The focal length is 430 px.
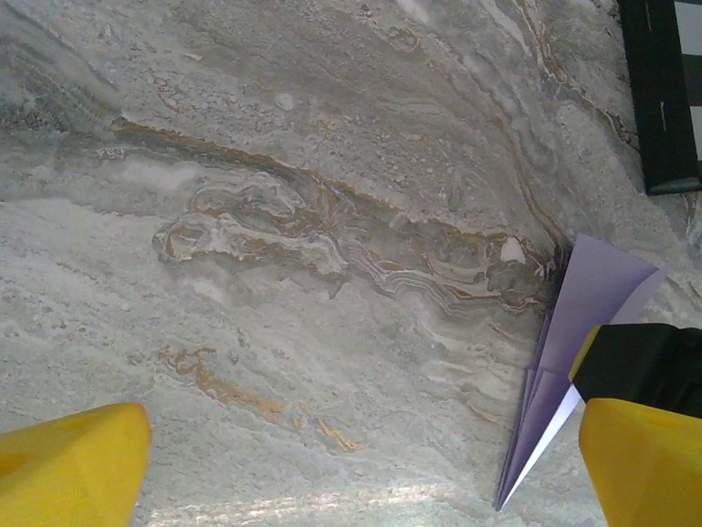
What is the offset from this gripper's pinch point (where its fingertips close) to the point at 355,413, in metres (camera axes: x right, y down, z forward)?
(-0.002, 0.052, 0.158)

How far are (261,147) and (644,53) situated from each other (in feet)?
1.035

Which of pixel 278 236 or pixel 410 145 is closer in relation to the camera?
pixel 278 236

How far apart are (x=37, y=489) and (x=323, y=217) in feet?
0.656

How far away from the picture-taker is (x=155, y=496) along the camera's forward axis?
211 mm

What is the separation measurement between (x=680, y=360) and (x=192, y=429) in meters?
0.240

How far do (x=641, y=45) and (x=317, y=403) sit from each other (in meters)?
0.369

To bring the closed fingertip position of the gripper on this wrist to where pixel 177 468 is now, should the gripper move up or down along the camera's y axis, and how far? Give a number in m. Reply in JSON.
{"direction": "down", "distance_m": 0.068}

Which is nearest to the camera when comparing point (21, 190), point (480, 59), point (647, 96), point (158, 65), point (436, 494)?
point (21, 190)

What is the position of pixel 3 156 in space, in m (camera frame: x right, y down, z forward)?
(-0.165, -0.050, 0.199)

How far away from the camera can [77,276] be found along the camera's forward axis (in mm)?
206

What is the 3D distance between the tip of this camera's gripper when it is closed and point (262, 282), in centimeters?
15.6

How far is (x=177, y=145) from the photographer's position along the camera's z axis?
22.6 cm

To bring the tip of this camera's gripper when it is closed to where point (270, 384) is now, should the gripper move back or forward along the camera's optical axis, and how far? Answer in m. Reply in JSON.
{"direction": "forward", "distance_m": 0.142}

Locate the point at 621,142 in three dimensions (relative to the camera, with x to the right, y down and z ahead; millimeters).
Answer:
(215, -99, 346)

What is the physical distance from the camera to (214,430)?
8.78 inches

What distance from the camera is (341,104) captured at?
0.856 feet

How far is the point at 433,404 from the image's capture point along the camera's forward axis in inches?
10.60

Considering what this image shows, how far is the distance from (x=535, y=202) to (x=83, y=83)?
0.286 meters

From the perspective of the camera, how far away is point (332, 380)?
24.7 cm

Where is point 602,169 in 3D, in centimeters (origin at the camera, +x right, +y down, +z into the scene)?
(19.4, -7.4, 33.6)

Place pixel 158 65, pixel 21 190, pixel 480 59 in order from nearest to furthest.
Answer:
pixel 21 190 → pixel 158 65 → pixel 480 59

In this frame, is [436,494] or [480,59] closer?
[436,494]

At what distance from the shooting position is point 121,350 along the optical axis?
210mm

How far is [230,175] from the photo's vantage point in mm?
235

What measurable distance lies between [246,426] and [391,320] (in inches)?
3.99

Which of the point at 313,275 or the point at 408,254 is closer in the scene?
the point at 313,275
